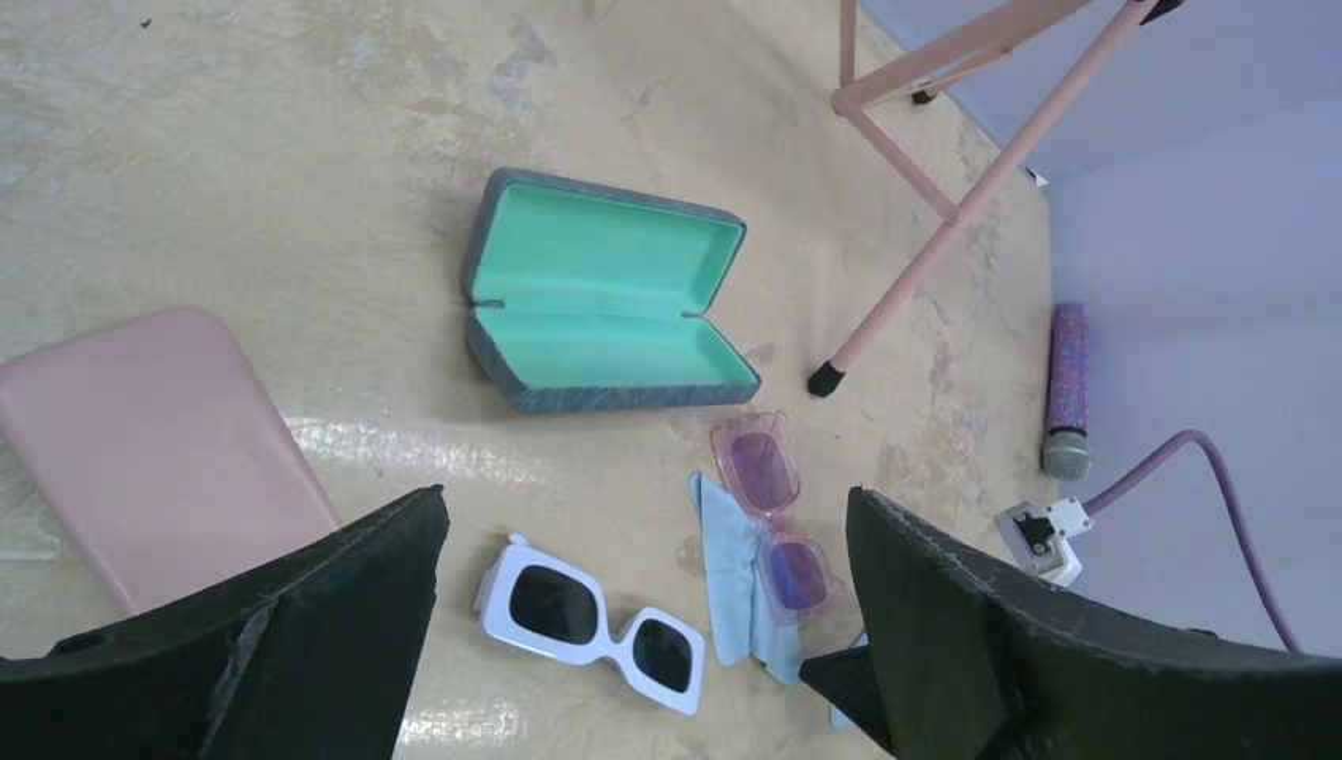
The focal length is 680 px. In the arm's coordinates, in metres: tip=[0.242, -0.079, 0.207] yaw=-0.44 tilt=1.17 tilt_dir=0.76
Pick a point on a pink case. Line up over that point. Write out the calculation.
Pink case: at (141, 426)
Spot straight below the gripper: (361, 504)
Offset right in the image ~ -0.081 m
Offset up in the image ~ 0.025 m
Image right, in the arm's axes = (cos(yaw), sin(yaw)) = (cos(-0.44), sin(-0.44)) = (0.905, -0.426)
Image up, in the arm's axes = (-sin(yaw), cos(yaw)) = (0.426, 0.905)
Move = offset right * image right + offset up * image up = -0.081 * (0.905, -0.426) + 0.025 * (0.426, 0.905) = (-0.063, 0.057) m
New position = tip + move = (0.242, -0.079) + (-0.063, 0.057) = (0.179, -0.022) m
Length of the move = sqrt((-0.063)**2 + 0.057**2) = 0.085 m
Lined up before the move (within 0.02 m)? 0.085 >= 0.02, so no
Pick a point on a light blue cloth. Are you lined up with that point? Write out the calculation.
Light blue cloth: at (747, 634)
Spot straight below the gripper: (361, 504)
Offset right in the image ~ 0.245 m
Offset up in the image ~ -0.078 m
Image right, in the arm's axes = (cos(yaw), sin(yaw)) = (cos(-0.44), sin(-0.44)) = (0.905, -0.426)
Image up, in the arm's axes = (-sin(yaw), cos(yaw)) = (0.426, 0.905)
Move = offset right * image right + offset up * image up = 0.245 * (0.905, -0.426) + (-0.078) * (0.426, 0.905) = (0.188, -0.175) m
New position = tip + move = (0.242, -0.079) + (0.188, -0.175) = (0.430, -0.254) m
Length of the move = sqrt(0.188**2 + (-0.175)**2) = 0.257 m
Lined up (within 0.02 m)? 0.257 >= 0.02, so no
